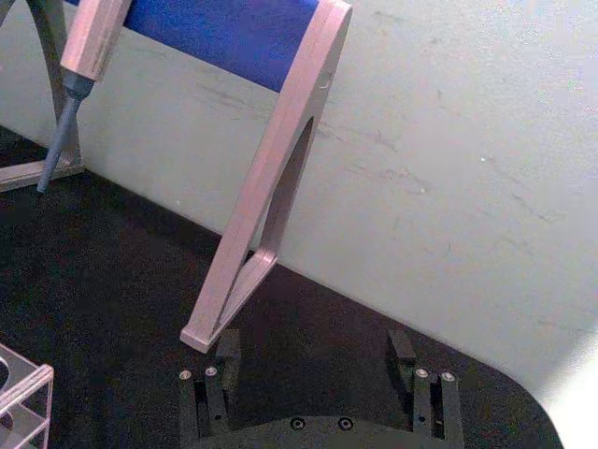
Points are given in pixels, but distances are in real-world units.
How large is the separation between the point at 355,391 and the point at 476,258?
0.190 meters

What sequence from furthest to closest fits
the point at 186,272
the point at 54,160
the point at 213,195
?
1. the point at 213,195
2. the point at 186,272
3. the point at 54,160

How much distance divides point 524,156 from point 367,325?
0.229m

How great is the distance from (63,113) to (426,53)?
31.3 cm

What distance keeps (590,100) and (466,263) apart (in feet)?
0.596

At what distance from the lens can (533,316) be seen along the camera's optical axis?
15.33 inches

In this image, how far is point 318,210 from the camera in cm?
41.6

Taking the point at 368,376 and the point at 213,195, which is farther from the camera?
the point at 213,195

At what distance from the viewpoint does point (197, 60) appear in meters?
0.404

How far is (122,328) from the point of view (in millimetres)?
289

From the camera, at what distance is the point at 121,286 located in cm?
32.6

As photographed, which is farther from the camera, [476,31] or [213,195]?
[213,195]

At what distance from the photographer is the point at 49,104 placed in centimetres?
48.1

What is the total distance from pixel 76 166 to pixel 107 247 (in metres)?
0.160

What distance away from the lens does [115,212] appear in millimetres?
423

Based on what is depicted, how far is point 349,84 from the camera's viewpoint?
0.365m

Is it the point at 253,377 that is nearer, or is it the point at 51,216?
the point at 253,377

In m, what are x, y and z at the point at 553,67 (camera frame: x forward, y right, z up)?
(0.315, 0.221, 0.135)

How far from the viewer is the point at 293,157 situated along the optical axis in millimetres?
328

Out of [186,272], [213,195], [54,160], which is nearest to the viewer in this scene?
[54,160]

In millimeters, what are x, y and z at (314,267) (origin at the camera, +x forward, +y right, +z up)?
(440, 21, -52)

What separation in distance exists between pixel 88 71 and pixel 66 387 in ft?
0.719

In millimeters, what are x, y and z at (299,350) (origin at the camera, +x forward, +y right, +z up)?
(335, 2, -114)
